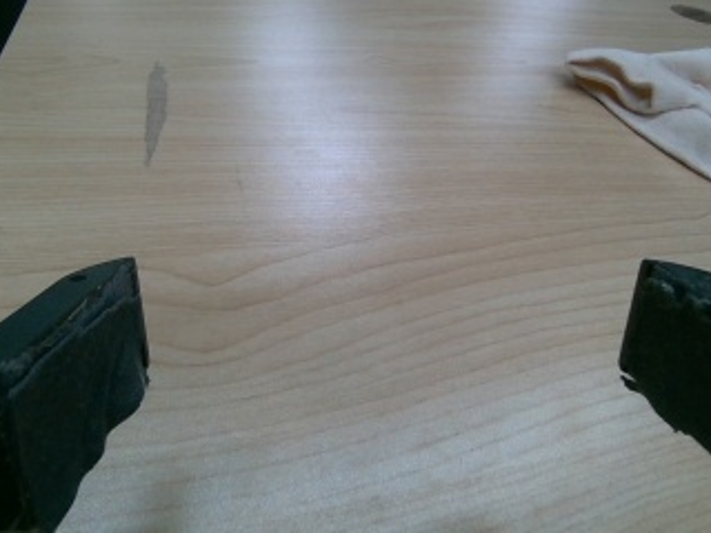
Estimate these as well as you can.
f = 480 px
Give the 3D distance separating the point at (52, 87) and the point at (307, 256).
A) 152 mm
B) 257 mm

A

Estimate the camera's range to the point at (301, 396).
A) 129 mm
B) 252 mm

A

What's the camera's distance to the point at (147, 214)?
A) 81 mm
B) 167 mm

B

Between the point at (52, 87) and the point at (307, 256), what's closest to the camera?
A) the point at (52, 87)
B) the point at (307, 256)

B

